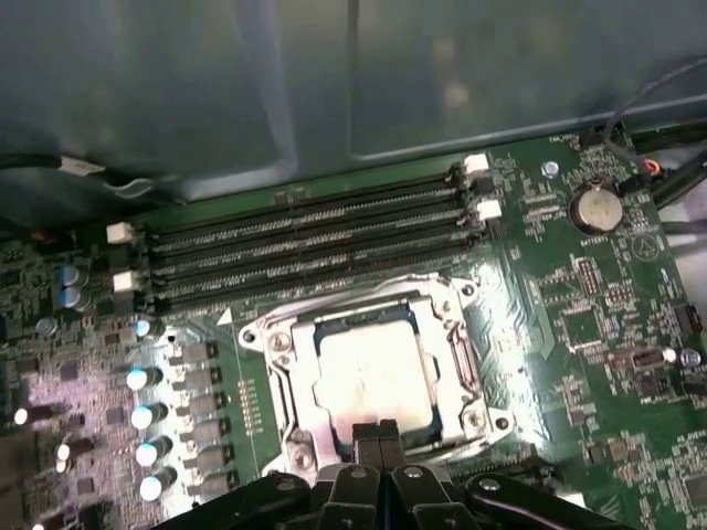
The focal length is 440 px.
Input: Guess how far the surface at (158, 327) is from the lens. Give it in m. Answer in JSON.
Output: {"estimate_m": 0.18}
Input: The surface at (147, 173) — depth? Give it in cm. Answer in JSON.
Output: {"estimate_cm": 17}
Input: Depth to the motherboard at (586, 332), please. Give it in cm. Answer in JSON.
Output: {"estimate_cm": 19}
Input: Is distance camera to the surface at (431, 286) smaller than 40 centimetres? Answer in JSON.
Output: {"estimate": true}
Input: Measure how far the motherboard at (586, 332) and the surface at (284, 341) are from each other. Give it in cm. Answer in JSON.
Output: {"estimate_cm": 13}
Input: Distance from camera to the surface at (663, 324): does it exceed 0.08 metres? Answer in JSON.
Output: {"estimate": true}
